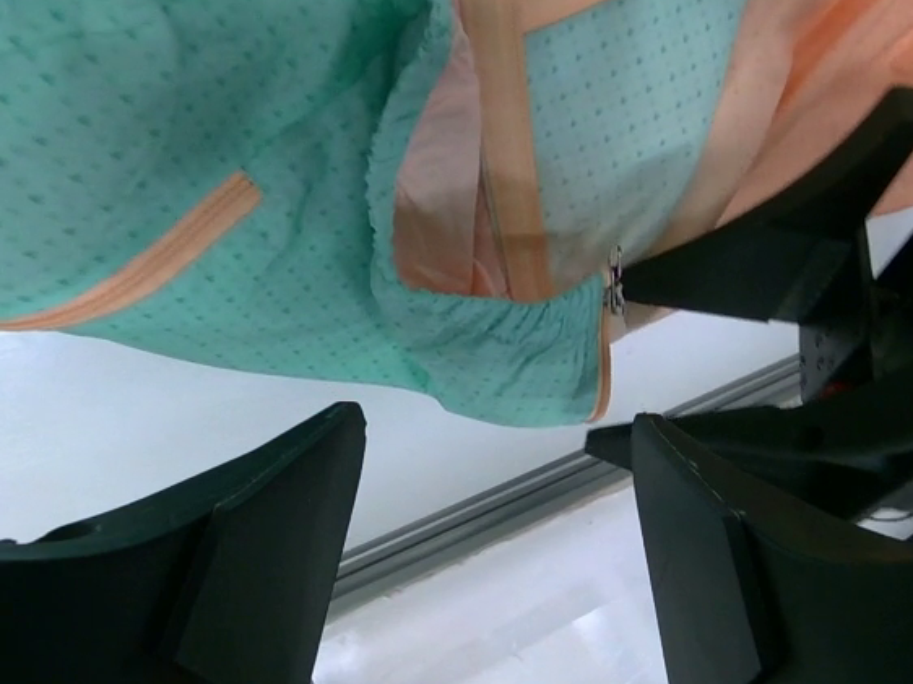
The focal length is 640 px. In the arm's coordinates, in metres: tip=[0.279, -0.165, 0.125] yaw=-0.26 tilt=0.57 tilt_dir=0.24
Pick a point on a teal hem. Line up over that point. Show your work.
Teal hem: pixel (488, 359)
Going straight down, the gripper lands at: (405, 306)
Error right in the picture ≈ 0.025 m
Error up in the picture ≈ -0.028 m
Picture right, in the arm's axes = (cos(yaw), sin(yaw)) = (cos(-0.26), sin(-0.26)) = (0.966, -0.257)
Picture up, in the arm's axes = (-sin(yaw), cos(yaw)) = (0.257, 0.966)
Move = error right × picture right + error up × picture up = 0.025 × (0.966, -0.257) + (-0.028) × (0.257, 0.966) = (0.017, -0.033) m
New position = tip + move = (0.279, -0.165) + (0.017, -0.033) = (0.296, -0.198) m
Distance to move = √(0.017² + (-0.033)²) = 0.037 m
Lined up before moving (within 0.02 m)? 0.037 ≥ 0.02, so no
